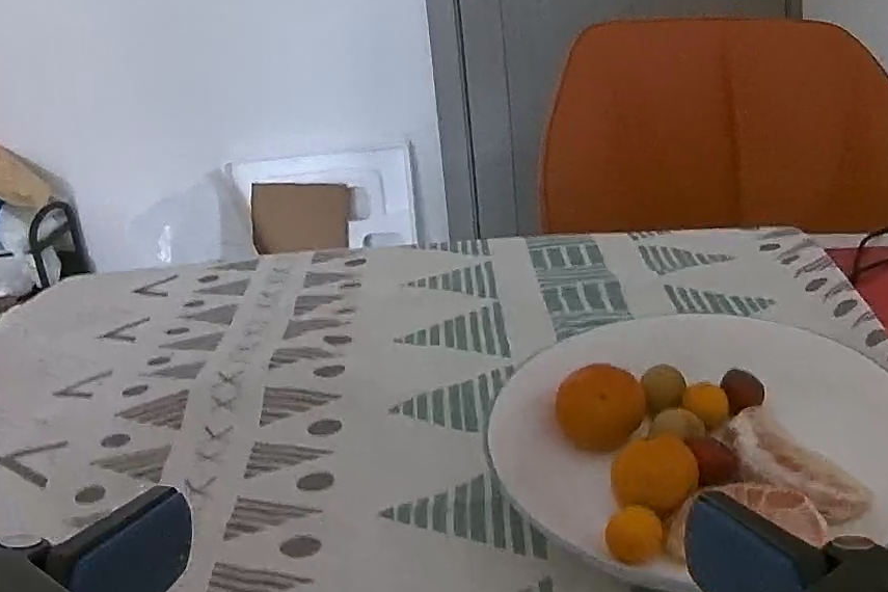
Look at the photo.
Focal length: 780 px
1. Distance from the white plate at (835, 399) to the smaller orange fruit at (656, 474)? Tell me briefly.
11.9 cm or so.
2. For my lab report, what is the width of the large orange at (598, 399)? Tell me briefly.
4.3 cm wide.
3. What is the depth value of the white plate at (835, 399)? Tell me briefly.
Roughly 35.2 cm.
